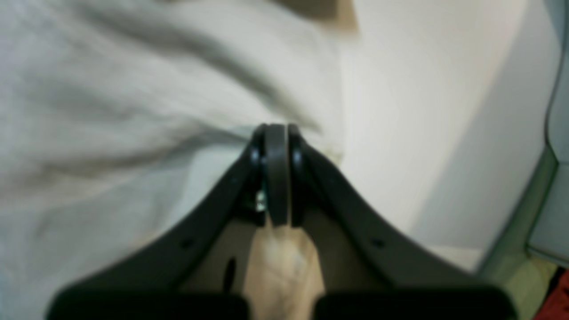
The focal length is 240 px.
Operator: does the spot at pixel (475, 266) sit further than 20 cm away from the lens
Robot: yes
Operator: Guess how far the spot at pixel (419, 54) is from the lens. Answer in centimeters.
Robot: Looks like 16.1 cm.
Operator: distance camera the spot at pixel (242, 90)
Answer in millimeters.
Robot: About 120 mm.
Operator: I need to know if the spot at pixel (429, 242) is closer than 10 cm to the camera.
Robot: no
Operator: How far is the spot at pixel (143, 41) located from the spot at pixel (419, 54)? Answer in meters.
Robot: approx 0.162 m
